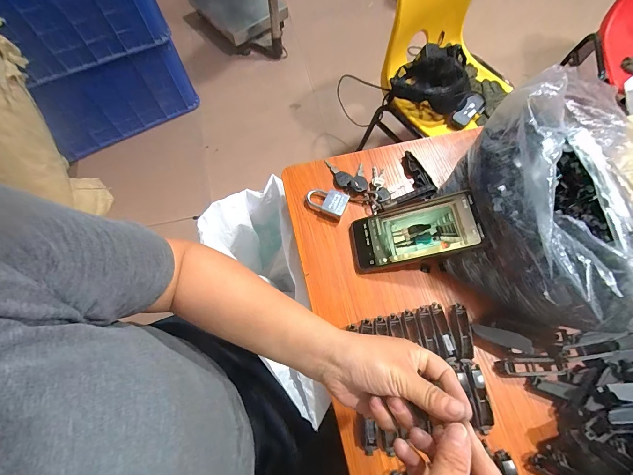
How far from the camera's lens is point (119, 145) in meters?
1.271

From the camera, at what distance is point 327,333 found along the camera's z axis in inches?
10.78

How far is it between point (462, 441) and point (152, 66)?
54.30 inches

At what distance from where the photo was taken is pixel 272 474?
40.0 cm

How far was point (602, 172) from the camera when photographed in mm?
390

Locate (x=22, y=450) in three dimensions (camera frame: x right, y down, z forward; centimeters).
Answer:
(-14.8, 10.7, 15.5)

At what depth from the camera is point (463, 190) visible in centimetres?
41.0

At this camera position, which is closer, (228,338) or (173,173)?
(228,338)

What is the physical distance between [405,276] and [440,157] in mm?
219

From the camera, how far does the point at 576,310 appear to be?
1.074 feet

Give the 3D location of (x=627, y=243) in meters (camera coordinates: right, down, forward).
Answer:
(0.353, 0.007, 0.350)

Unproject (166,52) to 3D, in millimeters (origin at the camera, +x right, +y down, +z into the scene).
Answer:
(-538, -666, 1109)

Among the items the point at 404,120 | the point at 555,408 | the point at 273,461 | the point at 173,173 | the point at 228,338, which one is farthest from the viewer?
the point at 173,173

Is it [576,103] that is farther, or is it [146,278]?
[576,103]

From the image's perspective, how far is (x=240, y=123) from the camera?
131.2cm

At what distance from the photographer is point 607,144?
0.399 metres

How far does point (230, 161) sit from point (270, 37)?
2.091ft

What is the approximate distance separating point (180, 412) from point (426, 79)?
1.040 meters

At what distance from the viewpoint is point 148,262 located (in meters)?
0.275

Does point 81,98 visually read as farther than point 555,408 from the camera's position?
Yes

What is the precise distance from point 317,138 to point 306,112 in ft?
0.460

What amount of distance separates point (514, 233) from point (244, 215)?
410mm

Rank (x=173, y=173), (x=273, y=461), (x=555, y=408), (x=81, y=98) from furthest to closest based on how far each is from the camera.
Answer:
1. (x=173, y=173)
2. (x=81, y=98)
3. (x=273, y=461)
4. (x=555, y=408)
